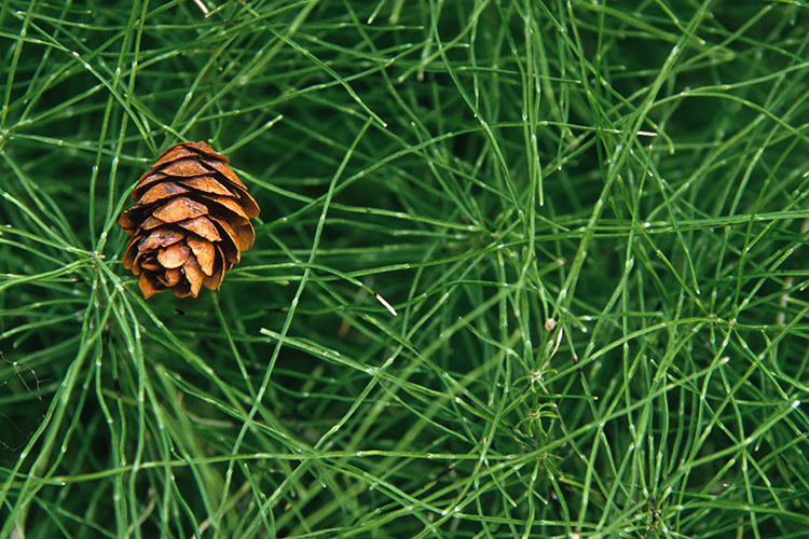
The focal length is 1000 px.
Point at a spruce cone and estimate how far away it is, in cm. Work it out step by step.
Position in the image: (187, 221)
Edge pixels: (161, 291), (213, 149)
Span in pixels = sqrt((213 - 161)^2 + (291 - 149)^2) = 151 px
Real span ≈ 3.7 cm
Depth = focal length * real span / span in pixels = 1000 * 3.7 / 151 = 24.5 cm
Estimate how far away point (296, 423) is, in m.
0.285
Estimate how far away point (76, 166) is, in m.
0.311
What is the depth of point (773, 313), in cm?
28.3
